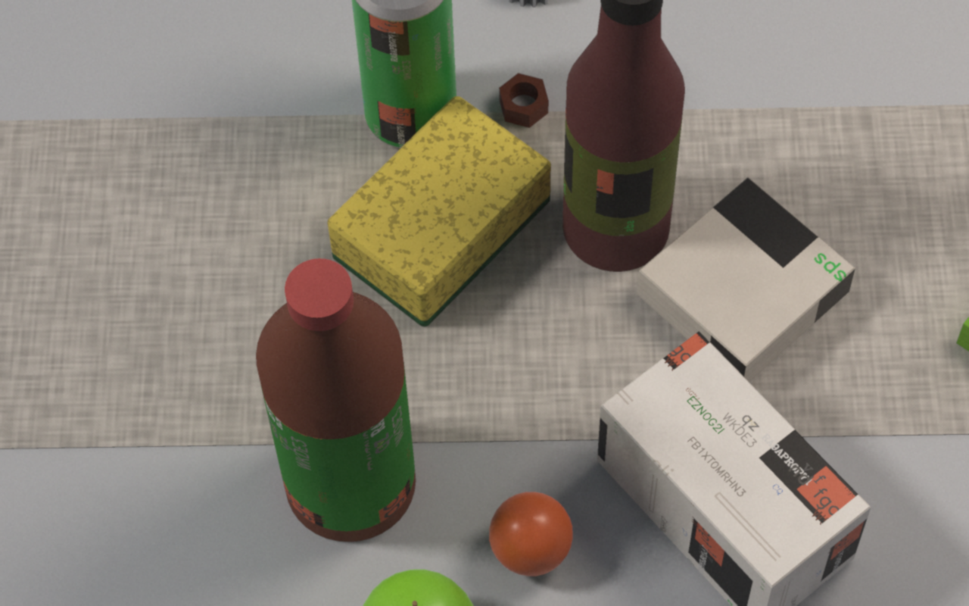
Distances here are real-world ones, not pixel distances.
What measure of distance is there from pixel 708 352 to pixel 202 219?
0.306 meters

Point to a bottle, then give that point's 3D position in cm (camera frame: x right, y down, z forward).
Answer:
(338, 405), at (-6.8, 4.7, 106.6)

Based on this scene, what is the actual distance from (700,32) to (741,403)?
0.925 ft

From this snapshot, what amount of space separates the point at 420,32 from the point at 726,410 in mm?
255

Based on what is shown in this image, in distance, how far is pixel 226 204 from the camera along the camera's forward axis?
1.299 metres

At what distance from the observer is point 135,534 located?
1.207m

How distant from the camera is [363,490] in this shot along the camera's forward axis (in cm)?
114.7

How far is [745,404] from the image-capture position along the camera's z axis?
1159 mm

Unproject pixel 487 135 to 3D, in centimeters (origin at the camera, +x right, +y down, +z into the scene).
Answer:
(0.1, -9.2, 127.1)

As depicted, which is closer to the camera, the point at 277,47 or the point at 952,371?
the point at 952,371

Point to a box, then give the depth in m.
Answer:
(746, 279), 1.239 m

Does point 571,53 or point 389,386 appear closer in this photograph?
point 389,386

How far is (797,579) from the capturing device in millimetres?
1139

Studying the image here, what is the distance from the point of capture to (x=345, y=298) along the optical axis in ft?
3.369

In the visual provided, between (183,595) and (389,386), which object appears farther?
(183,595)

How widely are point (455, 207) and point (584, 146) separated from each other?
0.337 ft

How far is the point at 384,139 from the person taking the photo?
51.50 inches

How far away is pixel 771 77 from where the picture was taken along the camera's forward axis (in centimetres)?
133.5

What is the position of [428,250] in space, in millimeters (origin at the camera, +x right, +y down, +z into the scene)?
(-30, -28, 1237)
